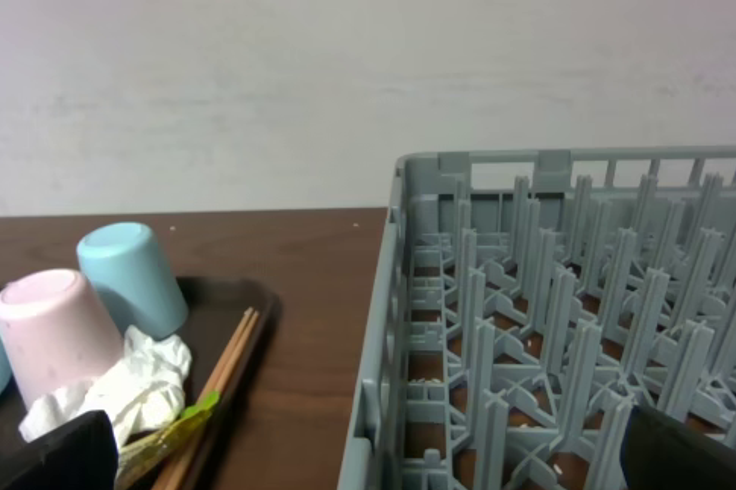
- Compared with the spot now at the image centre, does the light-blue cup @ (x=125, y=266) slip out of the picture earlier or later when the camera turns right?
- Earlier.
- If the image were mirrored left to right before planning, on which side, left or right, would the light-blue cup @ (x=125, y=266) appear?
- Right.
